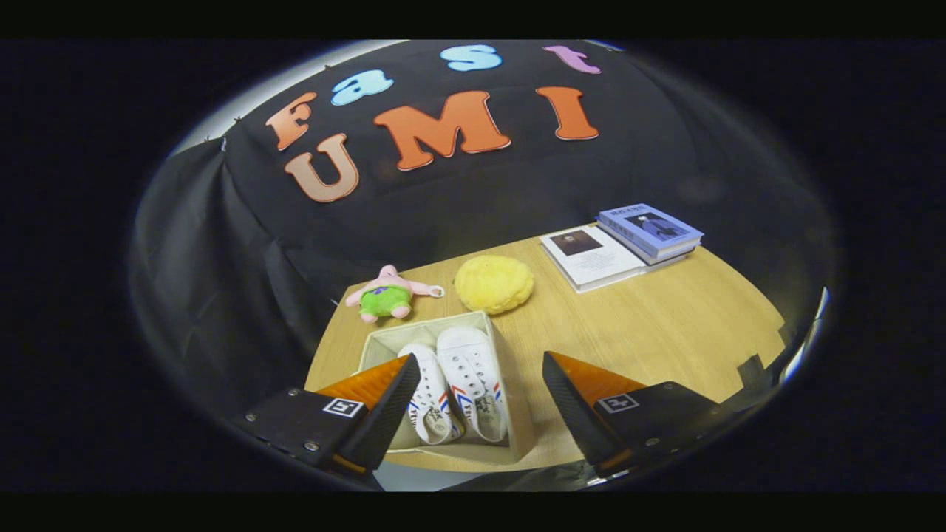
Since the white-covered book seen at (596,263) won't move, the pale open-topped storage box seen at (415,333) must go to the right in the image to meet it.
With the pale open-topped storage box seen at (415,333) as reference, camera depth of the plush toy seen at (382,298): farther.
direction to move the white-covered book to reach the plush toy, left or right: left
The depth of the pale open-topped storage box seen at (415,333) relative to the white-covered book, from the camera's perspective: closer.
